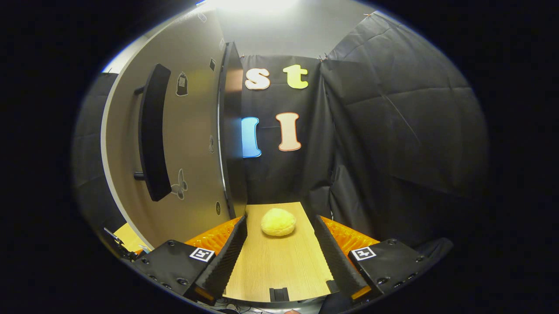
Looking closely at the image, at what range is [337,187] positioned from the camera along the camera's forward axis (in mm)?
846

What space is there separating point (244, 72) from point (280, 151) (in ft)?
2.421

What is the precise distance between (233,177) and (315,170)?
2.133 feet

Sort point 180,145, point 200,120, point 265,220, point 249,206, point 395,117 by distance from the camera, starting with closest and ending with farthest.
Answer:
1. point 180,145
2. point 200,120
3. point 395,117
4. point 265,220
5. point 249,206

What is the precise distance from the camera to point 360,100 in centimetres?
54.7

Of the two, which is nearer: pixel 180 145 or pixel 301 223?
pixel 180 145

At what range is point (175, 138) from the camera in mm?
163

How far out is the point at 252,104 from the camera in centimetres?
88.3

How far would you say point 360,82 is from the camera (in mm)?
512

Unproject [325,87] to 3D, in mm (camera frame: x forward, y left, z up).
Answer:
(896, -342, 632)

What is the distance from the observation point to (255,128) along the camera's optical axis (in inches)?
35.44

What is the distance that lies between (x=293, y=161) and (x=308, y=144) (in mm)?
170

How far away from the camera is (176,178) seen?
0.541 ft

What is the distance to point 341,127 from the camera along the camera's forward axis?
78.4cm

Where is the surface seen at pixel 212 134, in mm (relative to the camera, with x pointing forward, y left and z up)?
(311, 169, 72)

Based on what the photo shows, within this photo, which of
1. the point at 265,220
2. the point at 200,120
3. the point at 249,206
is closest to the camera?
the point at 200,120

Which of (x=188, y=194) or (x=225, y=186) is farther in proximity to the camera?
(x=225, y=186)

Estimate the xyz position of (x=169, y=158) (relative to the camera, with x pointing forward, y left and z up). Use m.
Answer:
(0.150, 0.154, 0.004)

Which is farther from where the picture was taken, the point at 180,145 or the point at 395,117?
the point at 395,117

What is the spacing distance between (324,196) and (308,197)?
119 millimetres

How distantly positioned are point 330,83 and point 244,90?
0.605 metres

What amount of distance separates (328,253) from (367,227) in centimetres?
73.4

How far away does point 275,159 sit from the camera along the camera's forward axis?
3.113 ft
